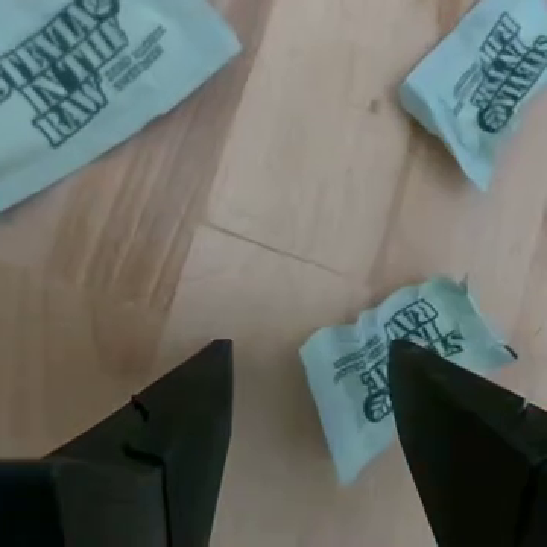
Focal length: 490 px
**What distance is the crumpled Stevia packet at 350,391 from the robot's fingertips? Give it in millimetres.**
Close to 20 millimeters.

